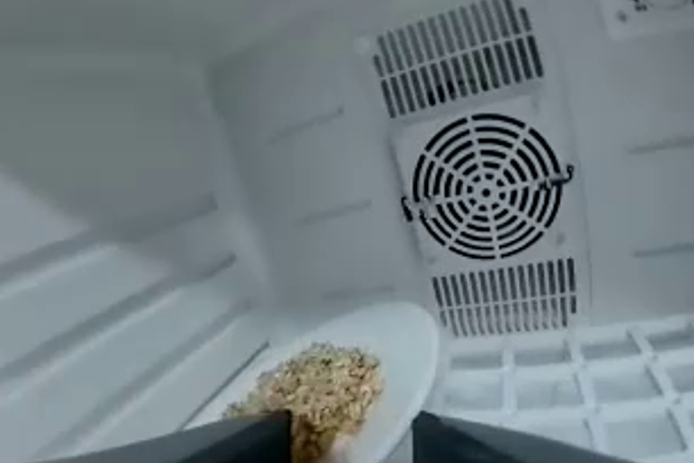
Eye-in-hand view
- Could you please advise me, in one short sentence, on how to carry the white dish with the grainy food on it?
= Keep the dish level and move it slowly so the loose food doesn't spill.
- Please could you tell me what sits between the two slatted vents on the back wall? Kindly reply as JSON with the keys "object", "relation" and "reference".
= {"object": "round fan grille", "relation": "between", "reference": "two slatted vents"}
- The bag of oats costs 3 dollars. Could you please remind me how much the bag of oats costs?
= 3 dollars
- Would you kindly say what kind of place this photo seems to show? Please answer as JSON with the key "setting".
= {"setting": "inside of a white fridge or freezer-like cabinet"}
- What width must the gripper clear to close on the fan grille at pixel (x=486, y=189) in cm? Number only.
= 8.1
